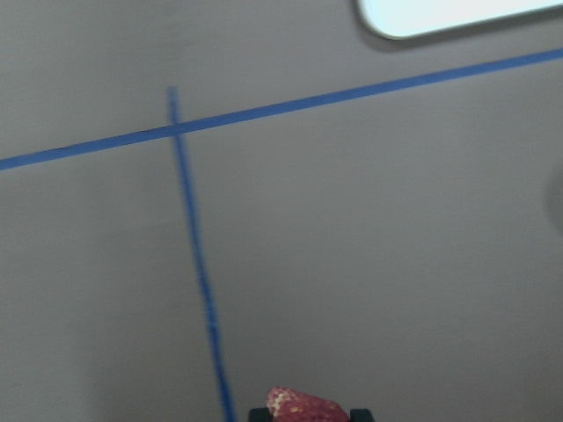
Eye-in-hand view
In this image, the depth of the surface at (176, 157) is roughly 371 mm.
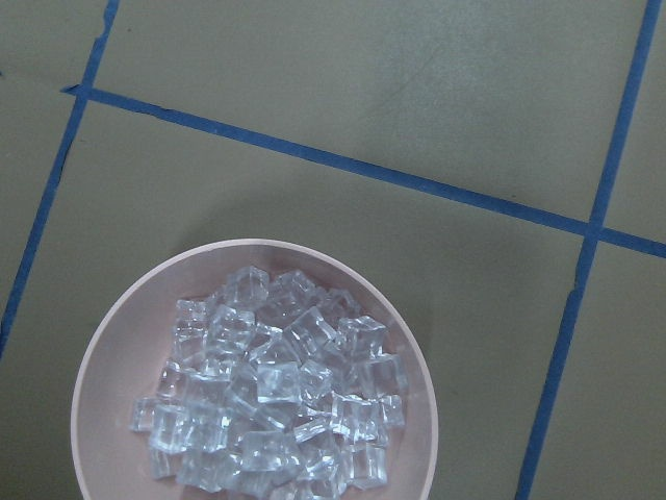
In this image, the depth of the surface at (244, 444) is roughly 299 mm.
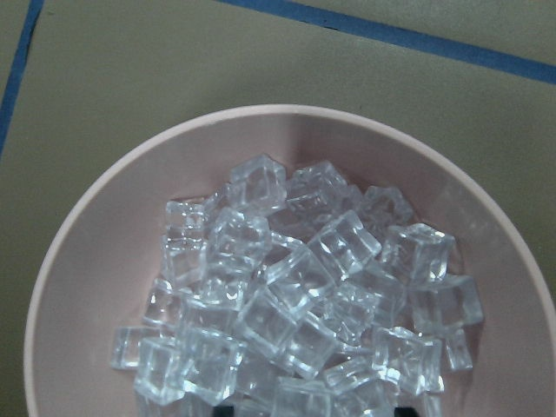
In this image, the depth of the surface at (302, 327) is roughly 185 mm.
